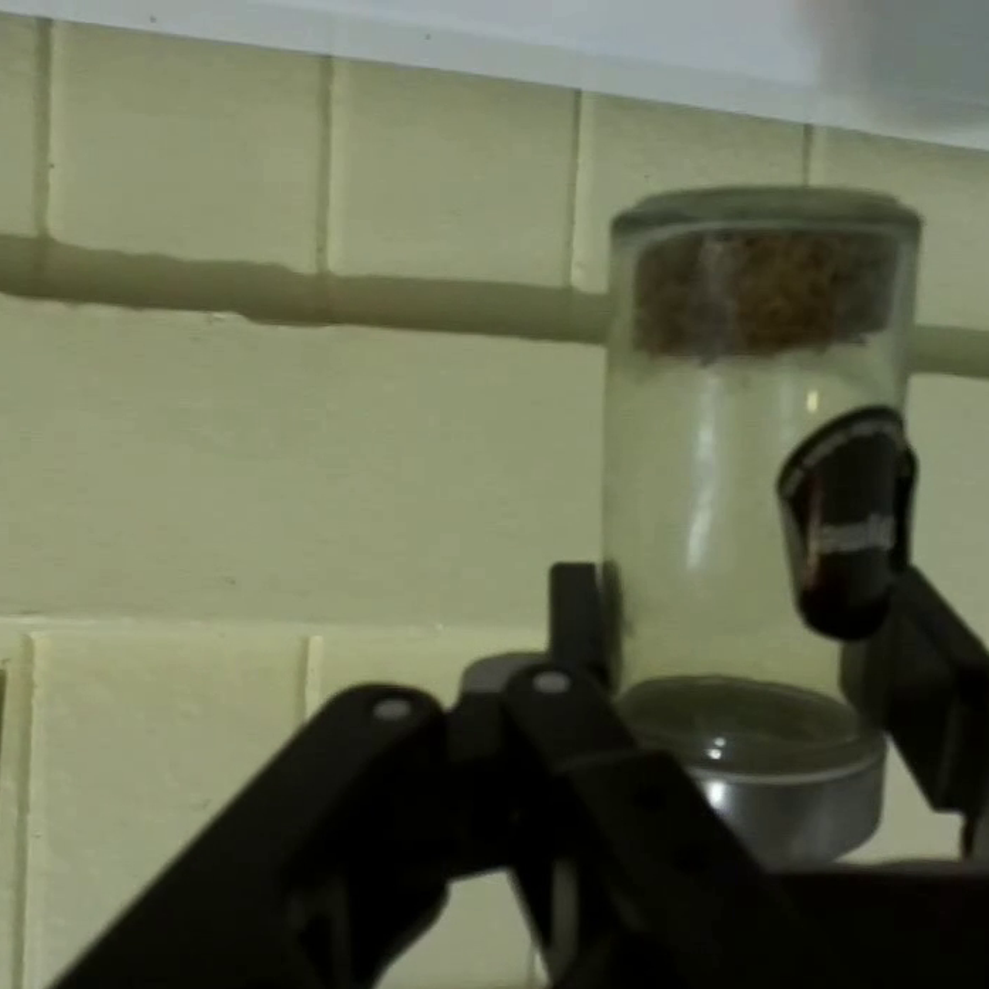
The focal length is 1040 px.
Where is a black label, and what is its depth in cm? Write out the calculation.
Pixel: (849, 470)
Opposite edges: (846, 415), (846, 639)
Apparent span = 639 − 415 = 224 px
Physical span ≈ 3.2 cm
Depth = focal length × physical span / apparent span = 1040 × 3.2 / 224 = 14.9 cm
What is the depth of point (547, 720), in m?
0.117
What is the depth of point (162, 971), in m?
0.081
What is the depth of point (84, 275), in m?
0.321
